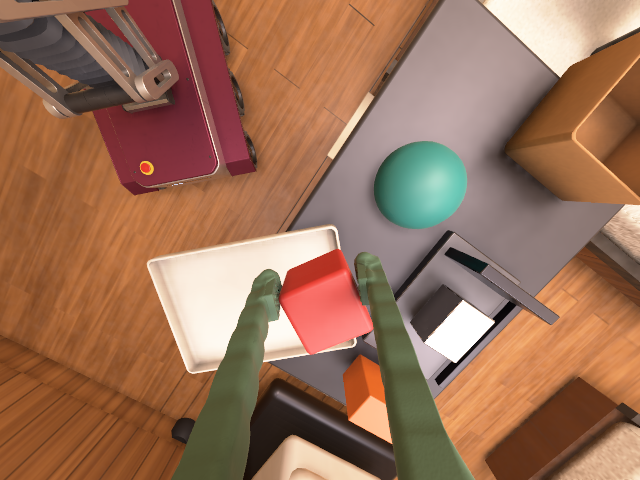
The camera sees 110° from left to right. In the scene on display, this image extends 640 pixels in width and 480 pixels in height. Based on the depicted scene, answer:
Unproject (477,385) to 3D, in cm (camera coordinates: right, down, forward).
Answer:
(95.0, 87.8, 135.9)

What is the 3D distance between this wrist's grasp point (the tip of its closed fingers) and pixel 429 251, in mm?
247

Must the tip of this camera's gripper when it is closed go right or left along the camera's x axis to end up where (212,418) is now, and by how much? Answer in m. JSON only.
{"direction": "left", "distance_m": 0.029}

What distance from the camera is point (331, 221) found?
1.105ft

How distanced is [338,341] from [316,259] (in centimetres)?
6.2

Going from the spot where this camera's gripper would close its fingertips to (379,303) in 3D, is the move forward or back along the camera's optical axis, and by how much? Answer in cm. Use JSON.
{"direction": "back", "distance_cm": 6.4}

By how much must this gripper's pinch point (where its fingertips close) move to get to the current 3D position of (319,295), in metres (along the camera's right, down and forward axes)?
(0.001, 0.007, -0.029)

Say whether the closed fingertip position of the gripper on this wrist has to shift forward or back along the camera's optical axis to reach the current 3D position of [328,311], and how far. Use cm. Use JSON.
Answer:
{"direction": "back", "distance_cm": 2.6}

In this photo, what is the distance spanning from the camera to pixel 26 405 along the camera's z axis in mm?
1091

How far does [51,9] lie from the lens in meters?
0.361

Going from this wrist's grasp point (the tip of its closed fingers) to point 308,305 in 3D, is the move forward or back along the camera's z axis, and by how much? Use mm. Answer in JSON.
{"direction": "back", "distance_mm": 27}

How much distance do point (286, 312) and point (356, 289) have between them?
48 millimetres

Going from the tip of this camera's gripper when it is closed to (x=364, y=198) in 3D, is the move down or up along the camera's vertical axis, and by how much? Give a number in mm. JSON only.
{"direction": "up", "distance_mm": 89}

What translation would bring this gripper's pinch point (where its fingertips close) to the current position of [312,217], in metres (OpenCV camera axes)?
(-0.010, -0.062, 0.164)

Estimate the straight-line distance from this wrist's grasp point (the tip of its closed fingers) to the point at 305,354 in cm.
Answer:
24.6

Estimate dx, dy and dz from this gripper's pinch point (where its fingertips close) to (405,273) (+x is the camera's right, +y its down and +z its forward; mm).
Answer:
(137, 25, 186)

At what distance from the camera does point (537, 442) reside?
1.316m

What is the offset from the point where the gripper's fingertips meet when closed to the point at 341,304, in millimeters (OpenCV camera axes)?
(15, 13, -27)

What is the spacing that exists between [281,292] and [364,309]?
5.6cm

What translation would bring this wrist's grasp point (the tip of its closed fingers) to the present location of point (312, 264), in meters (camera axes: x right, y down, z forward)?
(-0.004, -0.009, 0.002)
